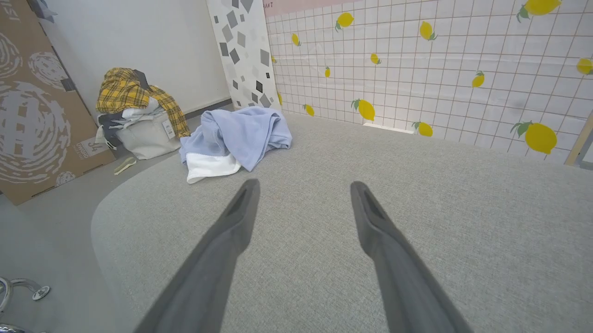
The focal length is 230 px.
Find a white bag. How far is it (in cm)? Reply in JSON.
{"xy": [145, 139], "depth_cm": 137.2}
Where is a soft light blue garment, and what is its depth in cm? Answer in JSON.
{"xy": [243, 132], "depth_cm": 41.5}
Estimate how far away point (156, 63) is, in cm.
169.8
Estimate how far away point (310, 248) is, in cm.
24.4
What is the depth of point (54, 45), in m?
1.293
